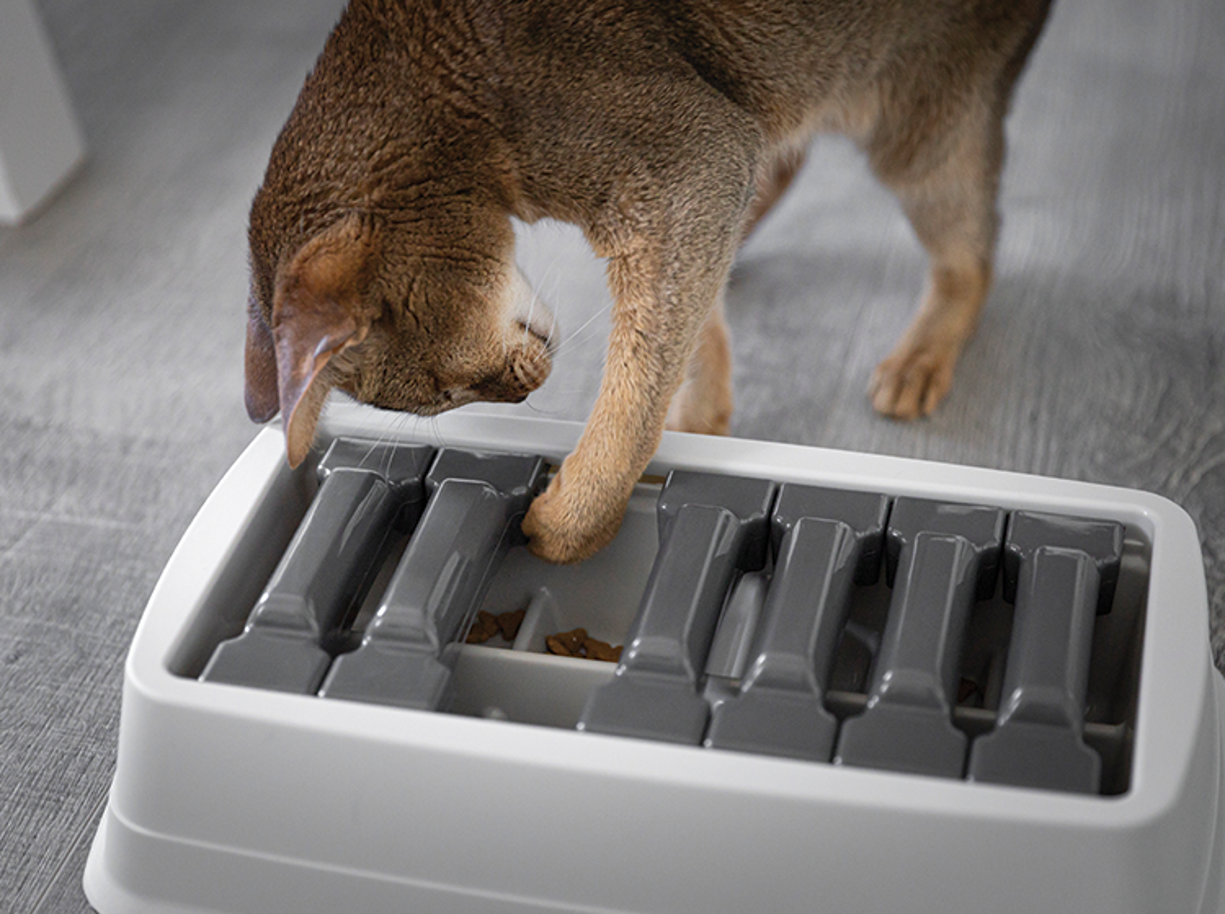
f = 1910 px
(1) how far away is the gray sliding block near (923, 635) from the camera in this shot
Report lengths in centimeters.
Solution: 60.7 centimeters.
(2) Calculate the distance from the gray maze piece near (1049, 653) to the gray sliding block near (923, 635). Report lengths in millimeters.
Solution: 39 millimeters.
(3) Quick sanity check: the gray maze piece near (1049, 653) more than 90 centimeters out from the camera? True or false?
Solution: False.
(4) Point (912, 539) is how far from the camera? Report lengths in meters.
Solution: 0.641 meters.
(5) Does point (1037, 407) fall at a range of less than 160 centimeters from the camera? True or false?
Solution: True.
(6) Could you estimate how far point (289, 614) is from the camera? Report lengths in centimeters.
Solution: 62.5 centimeters.
